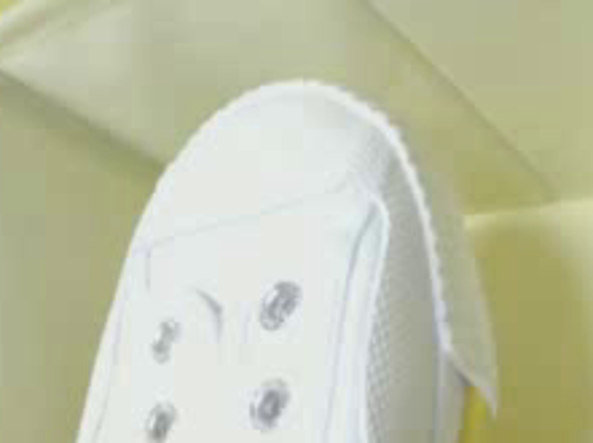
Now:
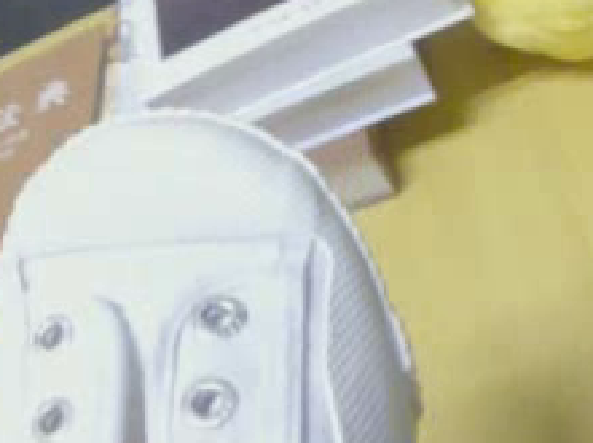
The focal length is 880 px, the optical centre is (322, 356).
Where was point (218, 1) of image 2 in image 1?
out of view
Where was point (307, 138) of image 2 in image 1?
out of view
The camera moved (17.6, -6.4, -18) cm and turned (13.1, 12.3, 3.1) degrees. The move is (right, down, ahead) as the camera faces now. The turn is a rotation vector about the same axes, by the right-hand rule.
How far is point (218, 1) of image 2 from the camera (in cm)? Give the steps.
Match in image 1: out of view, so can't triangulate
Depth ≈ 44.1 cm
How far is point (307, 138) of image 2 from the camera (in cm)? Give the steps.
Match in image 1: out of view, so can't triangulate
Depth ≈ 45.8 cm
